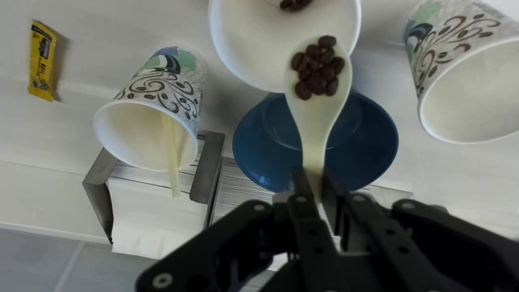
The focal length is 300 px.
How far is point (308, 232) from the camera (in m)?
0.098
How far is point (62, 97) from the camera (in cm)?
37.5
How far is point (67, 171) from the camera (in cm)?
48.8
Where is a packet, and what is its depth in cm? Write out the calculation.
Pixel: (41, 60)
Edge pixels: (29, 60), (54, 61)
Size in pixels = √((54 − 29)² + (61 − 60)²) = 25 px
Actual size ≈ 2.9 cm
Distance = focal length × actual size ÷ size in pixels = 300 × 2.9 ÷ 25 = 34.8 cm
